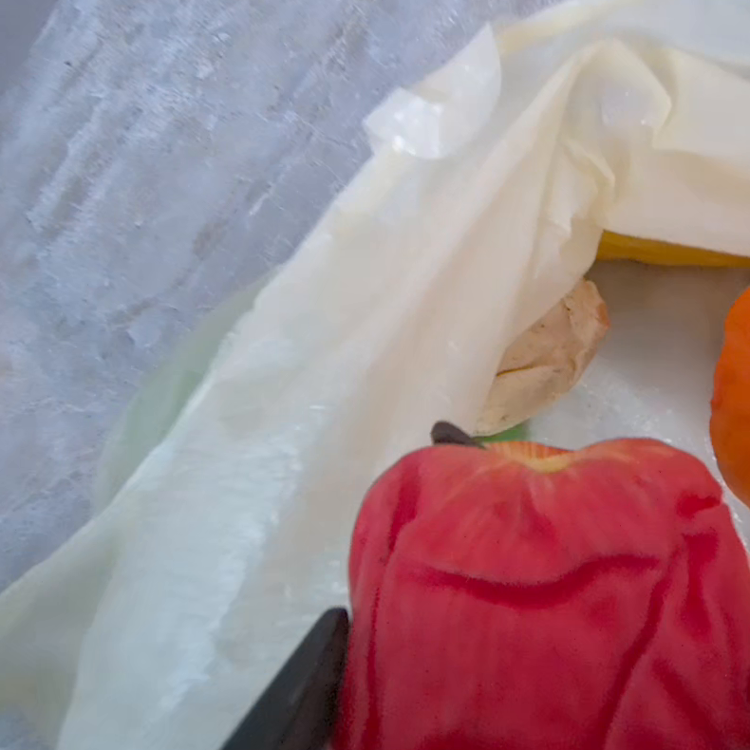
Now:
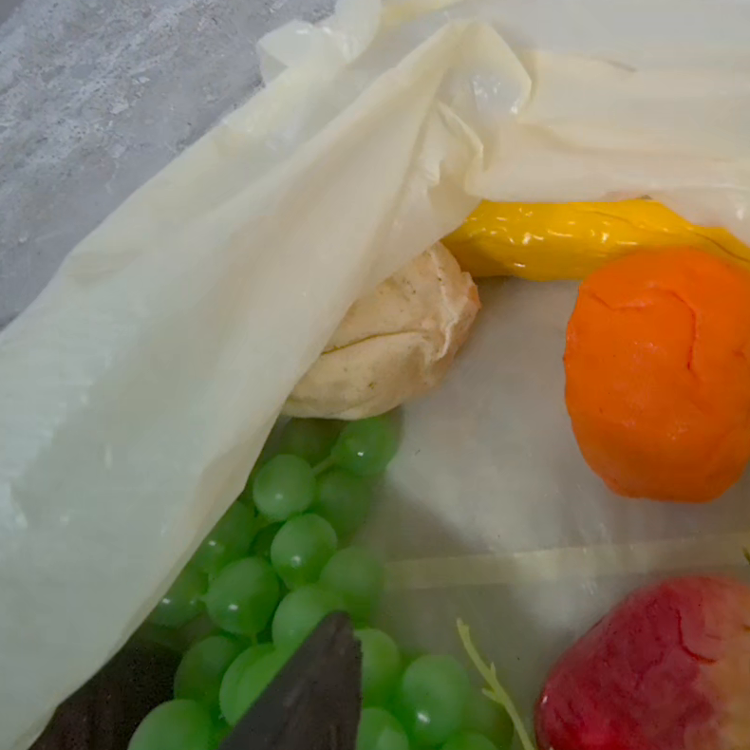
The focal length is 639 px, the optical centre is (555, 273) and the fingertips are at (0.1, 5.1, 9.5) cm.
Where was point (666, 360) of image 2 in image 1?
out of view
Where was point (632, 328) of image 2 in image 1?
out of view
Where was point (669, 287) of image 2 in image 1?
out of view
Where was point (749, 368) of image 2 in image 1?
out of view
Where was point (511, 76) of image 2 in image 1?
[643, 89]
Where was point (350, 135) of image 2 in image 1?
[478, 221]
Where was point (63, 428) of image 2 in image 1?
[245, 582]
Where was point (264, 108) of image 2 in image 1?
[376, 183]
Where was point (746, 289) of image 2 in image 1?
out of view
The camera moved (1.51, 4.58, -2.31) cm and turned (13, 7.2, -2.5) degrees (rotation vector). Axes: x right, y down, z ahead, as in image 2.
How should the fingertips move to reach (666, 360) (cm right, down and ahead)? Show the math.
Match in image 1: out of view, so can't triangulate
Estimated depth ~ 16.0 cm
Right of the camera ~ 2.8 cm
Down from the camera ~ 2.0 cm
Offset = (right, down, depth) - fingertips = (2.8, 2.0, 16.0) - (0.1, 5.1, 9.5) = (2.7, -3.1, 6.5) cm
Between the fingers? no
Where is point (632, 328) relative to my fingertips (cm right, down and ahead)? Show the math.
Match in image 1: out of view, so can't triangulate
Estimated depth ~ 16.4 cm
Right of the camera = (x - centre x) * depth / focal length = (632 - 555) * 16.4 / 639 = 2.0 cm
Down from the camera = (y - centre y) * depth / focal length = (328 - 273) * 16.4 / 639 = 1.4 cm
Offset = (right, down, depth) - fingertips = (2.0, 1.4, 16.4) - (0.1, 5.1, 9.5) = (1.9, -3.7, 6.9) cm
Between the fingers? no
